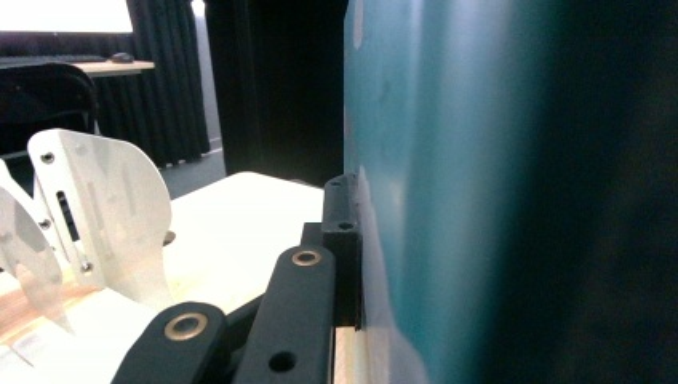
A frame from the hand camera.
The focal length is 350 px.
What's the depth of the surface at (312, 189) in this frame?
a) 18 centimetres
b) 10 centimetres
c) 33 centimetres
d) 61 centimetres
d
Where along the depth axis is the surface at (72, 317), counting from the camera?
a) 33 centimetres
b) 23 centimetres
a
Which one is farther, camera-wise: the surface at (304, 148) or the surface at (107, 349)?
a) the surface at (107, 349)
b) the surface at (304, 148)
b
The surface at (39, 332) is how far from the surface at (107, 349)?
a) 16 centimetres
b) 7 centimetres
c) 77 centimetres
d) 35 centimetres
b
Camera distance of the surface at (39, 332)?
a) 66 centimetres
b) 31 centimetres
b
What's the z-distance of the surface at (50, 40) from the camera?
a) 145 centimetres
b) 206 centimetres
a
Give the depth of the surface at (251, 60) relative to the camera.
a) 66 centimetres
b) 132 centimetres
b
